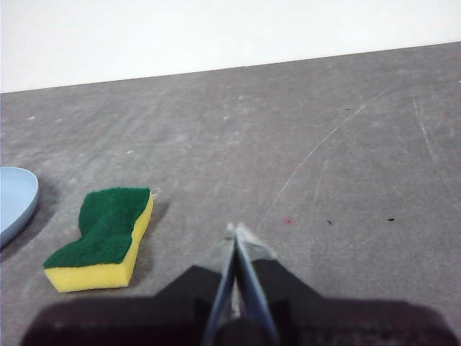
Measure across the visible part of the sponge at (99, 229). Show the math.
Actual size ~ 9.9 cm
Edge pixels: (80, 290), (113, 188)
Apparent size = sqrt((113 - 80)**2 + (290 - 188)**2) = 107 px
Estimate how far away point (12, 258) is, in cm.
31.7
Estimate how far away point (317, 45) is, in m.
0.717
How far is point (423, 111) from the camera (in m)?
0.449
